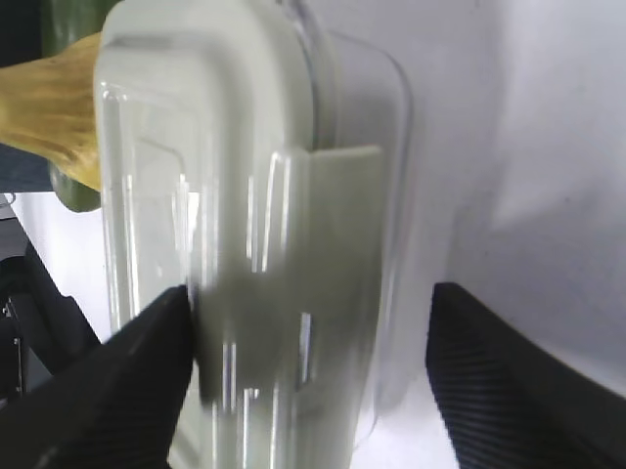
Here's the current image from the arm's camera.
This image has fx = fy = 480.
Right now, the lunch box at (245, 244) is 0.039 m from the gripper tips.
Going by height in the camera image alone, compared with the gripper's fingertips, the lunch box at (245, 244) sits higher.
